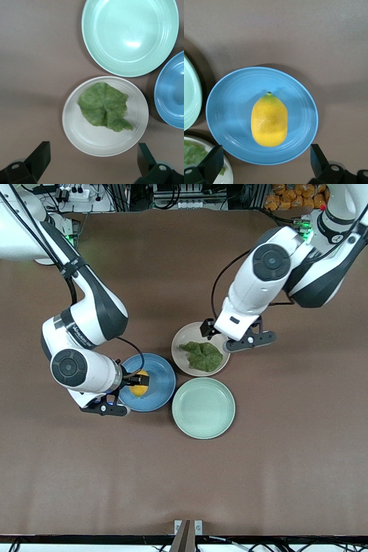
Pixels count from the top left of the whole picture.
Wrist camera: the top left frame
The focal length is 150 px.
my fingertips and the beige plate @ (x=94, y=139): how far apart?
Approx. 21.0 centimetres

How far does the lettuce @ (x=104, y=105) sit to either side of the jaws?
Right 1.3 centimetres

how far to strafe and how far to raise or lower to aim at the empty mint-green plate @ (x=129, y=34)
Right 6.6 centimetres; up 17.5 centimetres

In the tool frame, where vertically is the lettuce @ (x=104, y=105) compared with the gripper's line of pointing?
Up 2.1 centimetres

Along the gripper's forward direction, how far do the fingertips have left to the empty mint-green plate @ (x=129, y=34)?
Approx. 16.9 centimetres

gripper pushed 37 centimetres where it points... still short of the lettuce @ (x=104, y=105)? (Y/N)
N

